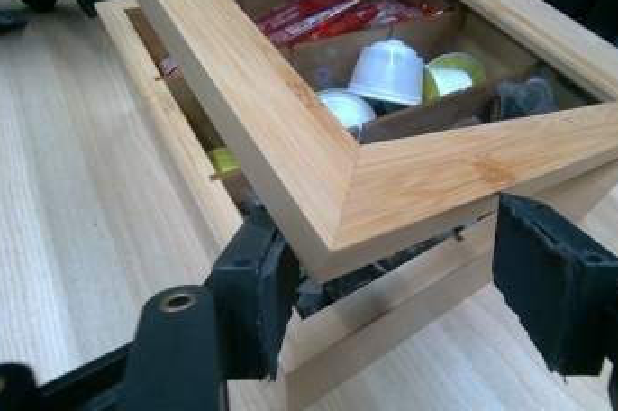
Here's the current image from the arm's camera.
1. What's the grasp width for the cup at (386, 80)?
Approximately 1.5 inches.
